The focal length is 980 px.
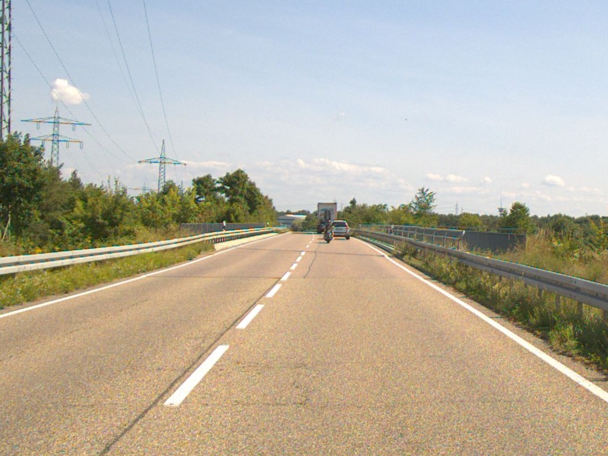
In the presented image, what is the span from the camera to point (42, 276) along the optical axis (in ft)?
68.1

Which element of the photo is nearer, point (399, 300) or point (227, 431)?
point (227, 431)

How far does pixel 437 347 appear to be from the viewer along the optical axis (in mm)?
12113

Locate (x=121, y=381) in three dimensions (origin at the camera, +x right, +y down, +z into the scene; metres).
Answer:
(-1.76, 1.41, 9.70)

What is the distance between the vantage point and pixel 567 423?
7.44 meters

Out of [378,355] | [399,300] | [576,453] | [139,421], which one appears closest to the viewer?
[576,453]

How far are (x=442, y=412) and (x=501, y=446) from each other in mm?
1193

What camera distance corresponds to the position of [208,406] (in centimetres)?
842

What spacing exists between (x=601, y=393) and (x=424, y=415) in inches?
74.7

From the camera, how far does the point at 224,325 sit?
48.8ft

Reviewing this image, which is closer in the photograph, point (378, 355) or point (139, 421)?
point (139, 421)

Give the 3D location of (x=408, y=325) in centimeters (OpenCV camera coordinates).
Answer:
(160, 142, 1484)

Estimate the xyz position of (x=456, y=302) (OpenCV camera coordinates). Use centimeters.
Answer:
(295, 138, 1874)

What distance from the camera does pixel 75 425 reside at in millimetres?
7565

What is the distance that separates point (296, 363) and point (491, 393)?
2.75 meters

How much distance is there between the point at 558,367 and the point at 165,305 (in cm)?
951

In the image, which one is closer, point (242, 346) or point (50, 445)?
point (50, 445)

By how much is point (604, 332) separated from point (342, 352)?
312 cm

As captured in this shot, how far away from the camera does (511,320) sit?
1519 cm

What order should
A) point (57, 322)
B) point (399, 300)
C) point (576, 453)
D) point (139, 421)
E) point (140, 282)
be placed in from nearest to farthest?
point (576, 453) < point (139, 421) < point (57, 322) < point (399, 300) < point (140, 282)

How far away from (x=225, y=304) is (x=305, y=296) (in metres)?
2.27

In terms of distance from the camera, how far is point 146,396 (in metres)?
8.88

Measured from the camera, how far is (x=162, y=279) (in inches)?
1050
